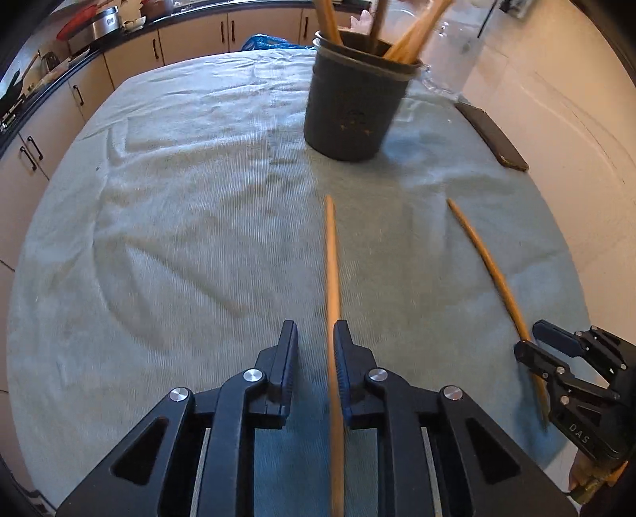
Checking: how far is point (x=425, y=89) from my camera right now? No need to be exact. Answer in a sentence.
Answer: I'd estimate 322mm.
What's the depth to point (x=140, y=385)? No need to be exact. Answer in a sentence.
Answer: I'd say 104mm.
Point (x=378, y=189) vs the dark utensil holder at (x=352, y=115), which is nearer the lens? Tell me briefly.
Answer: Looks like the dark utensil holder at (x=352, y=115).
